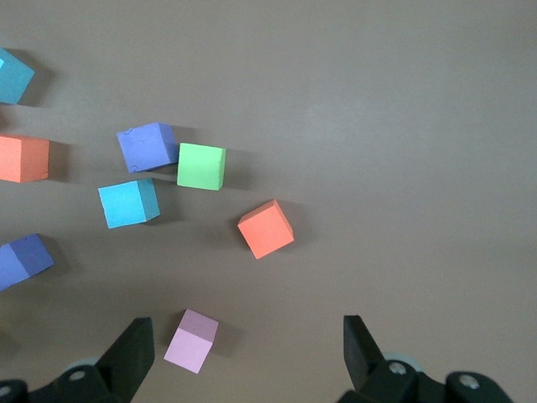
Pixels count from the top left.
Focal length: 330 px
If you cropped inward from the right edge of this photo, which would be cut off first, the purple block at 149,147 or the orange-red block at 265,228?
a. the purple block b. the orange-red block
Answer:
b
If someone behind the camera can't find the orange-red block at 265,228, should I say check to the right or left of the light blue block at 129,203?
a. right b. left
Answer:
a
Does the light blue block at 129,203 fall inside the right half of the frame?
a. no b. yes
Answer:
a
